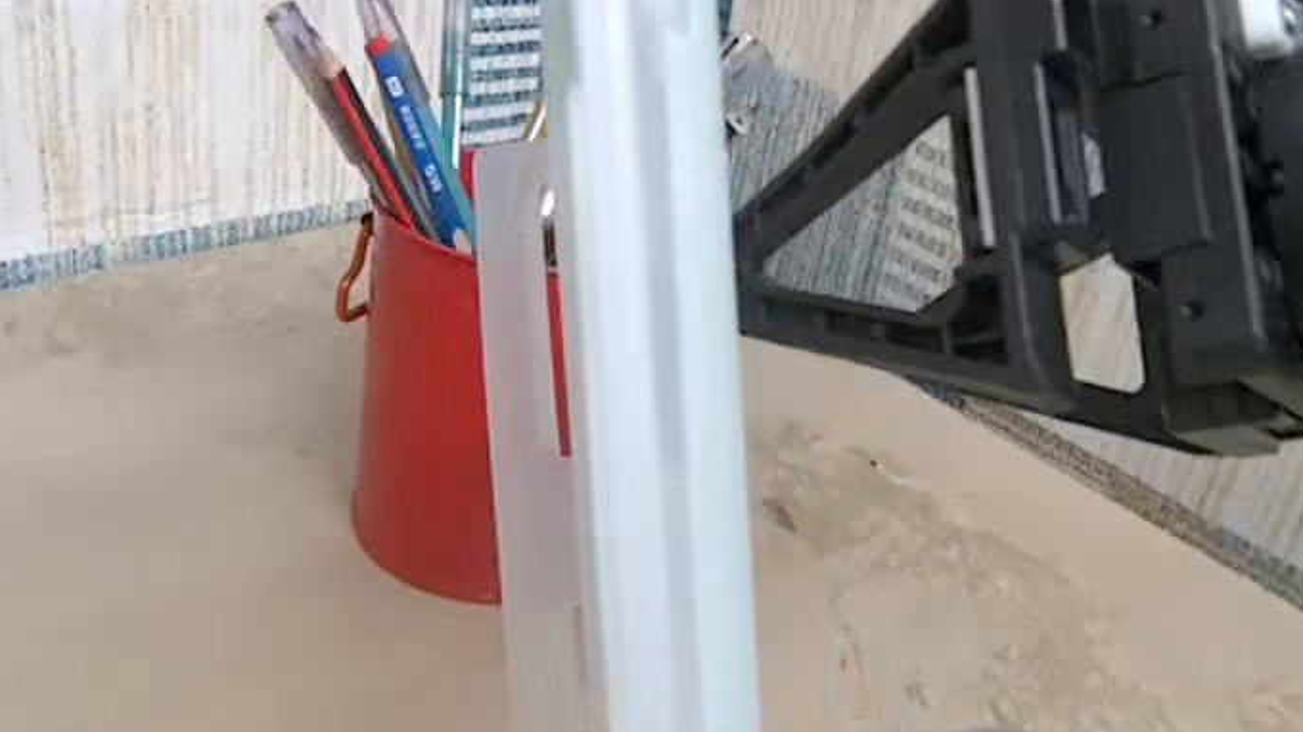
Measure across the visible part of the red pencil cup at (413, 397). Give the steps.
True size ≈ 11.1 cm
Edges: (402, 228), (427, 591)
Size in the image = √((427 − 402)² + (591 − 228)²) = 364 px
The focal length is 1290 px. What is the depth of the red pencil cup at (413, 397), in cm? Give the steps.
Distance from the camera = focal length × true size / size in the image = 1290 × 11.1 / 364 = 39.3 cm
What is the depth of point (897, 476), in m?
0.542
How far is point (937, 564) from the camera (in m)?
0.492
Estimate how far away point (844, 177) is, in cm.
23.7
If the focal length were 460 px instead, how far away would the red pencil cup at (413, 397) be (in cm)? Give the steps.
Distance from the camera = focal length × true size / size in the image = 460 × 11.1 / 364 = 14.0 cm
